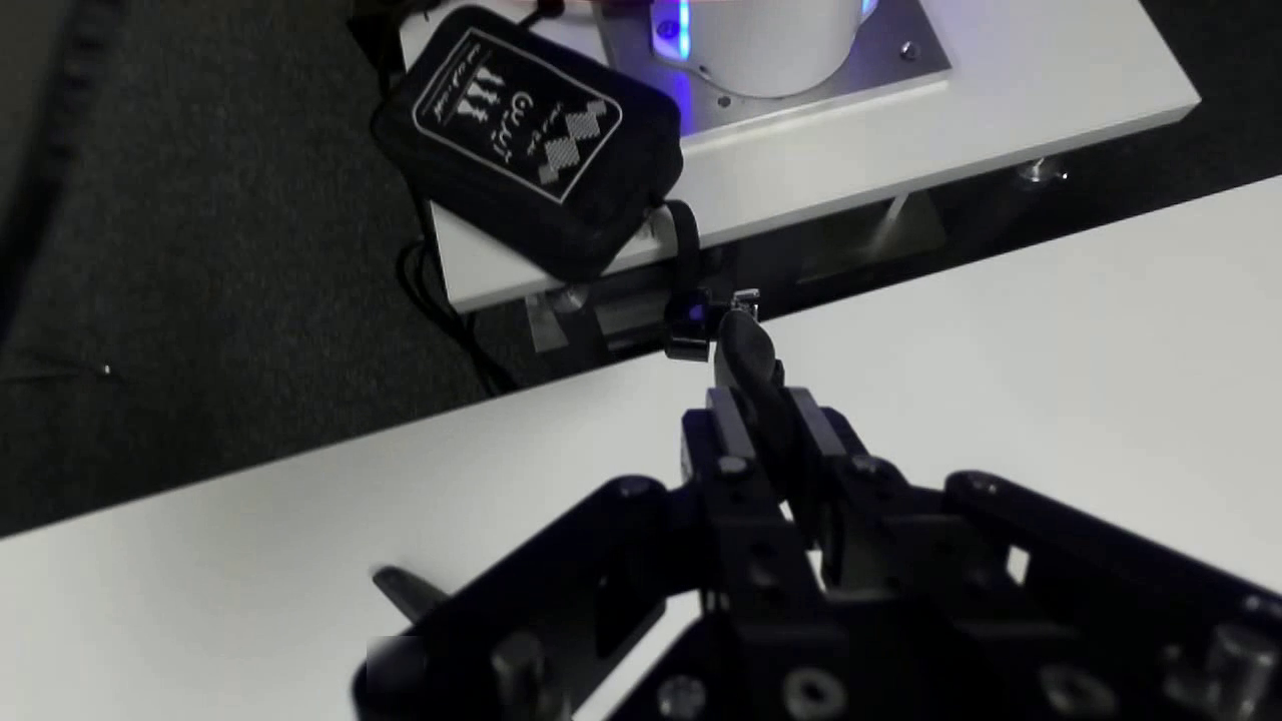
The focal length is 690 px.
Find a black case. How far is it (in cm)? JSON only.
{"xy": [531, 140], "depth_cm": 47.8}
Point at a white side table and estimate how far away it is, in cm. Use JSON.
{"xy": [1001, 101], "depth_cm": 54.7}
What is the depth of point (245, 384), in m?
1.343
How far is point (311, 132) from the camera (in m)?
1.513
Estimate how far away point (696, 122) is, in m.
0.541
